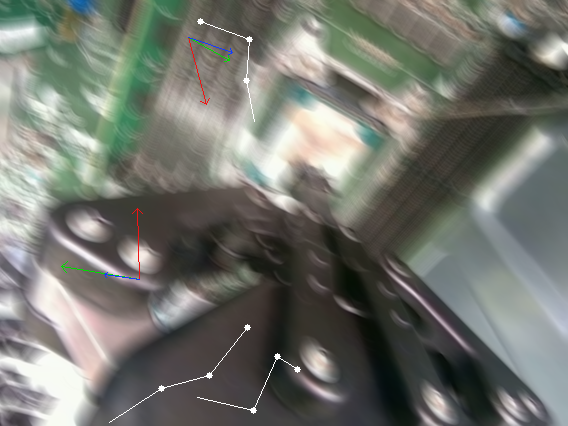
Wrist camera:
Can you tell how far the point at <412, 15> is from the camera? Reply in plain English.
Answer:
The camera sees the point at <412, 15> at a depth of 13.7 centimetres.
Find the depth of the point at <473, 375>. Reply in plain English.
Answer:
The point at <473, 375> lies at roughly 8.9 centimetres from the camera.
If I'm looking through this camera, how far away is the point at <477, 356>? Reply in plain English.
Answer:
The distance between the lens and the point at <477, 356> is 9.2 centimetres.
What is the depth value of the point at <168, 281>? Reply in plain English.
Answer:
The depth at the point at <168, 281> is 9.3 centimetres.
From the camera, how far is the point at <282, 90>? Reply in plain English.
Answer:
The distance between the lens and the point at <282, 90> is 16.0 centimetres.
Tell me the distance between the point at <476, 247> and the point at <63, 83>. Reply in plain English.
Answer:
The Euclidean distance from the point at <476, 247> to the point at <63, 83> measures 21.4 centimetres.
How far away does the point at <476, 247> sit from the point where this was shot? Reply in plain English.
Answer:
The point at <476, 247> has a depth from the camera of 17.7 centimetres.
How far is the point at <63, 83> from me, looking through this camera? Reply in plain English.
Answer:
The point at <63, 83> is at a depth of 16.1 centimetres.
